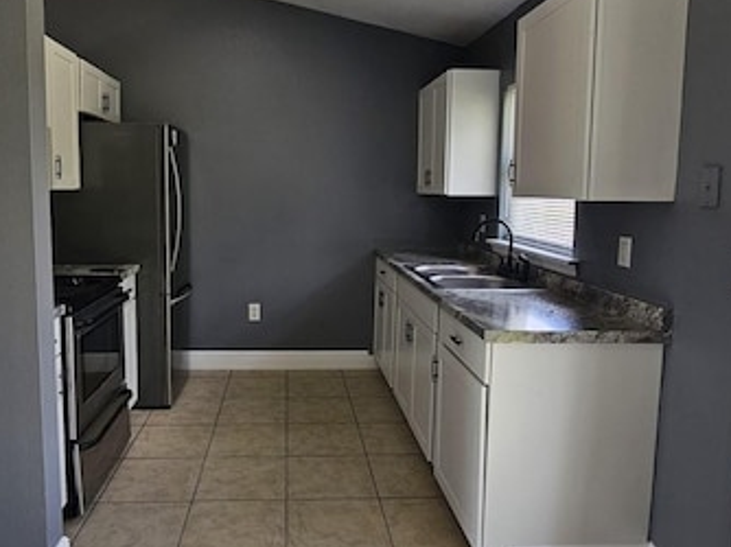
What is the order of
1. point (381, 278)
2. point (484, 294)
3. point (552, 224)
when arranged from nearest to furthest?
point (484, 294) → point (552, 224) → point (381, 278)

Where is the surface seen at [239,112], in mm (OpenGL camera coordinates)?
(-915, 1163, -4384)

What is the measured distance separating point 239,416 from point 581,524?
2076 mm

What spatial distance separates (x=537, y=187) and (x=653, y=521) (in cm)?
126

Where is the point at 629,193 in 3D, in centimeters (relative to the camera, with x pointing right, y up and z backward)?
(88, 27, -215)

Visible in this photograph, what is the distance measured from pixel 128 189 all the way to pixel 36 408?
1909 millimetres

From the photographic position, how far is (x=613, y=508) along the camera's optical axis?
2279 millimetres

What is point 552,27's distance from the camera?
2298 millimetres

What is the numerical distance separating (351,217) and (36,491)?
3012 mm

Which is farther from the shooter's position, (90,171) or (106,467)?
(90,171)

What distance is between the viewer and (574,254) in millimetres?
2951

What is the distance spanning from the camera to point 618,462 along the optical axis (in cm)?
225

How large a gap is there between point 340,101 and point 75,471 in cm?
304

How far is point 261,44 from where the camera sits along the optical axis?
4.33 m

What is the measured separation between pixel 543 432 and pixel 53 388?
167cm

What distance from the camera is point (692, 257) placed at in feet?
6.80

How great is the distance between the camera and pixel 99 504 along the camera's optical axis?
265cm

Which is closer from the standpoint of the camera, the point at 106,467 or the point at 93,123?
the point at 106,467

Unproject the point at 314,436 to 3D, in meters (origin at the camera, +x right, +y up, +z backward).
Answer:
(-0.29, -0.89, -3.46)

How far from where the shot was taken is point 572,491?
224 centimetres

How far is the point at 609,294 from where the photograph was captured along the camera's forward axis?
8.35 ft

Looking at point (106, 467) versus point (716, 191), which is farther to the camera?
point (106, 467)

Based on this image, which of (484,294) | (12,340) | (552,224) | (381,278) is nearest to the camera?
(12,340)
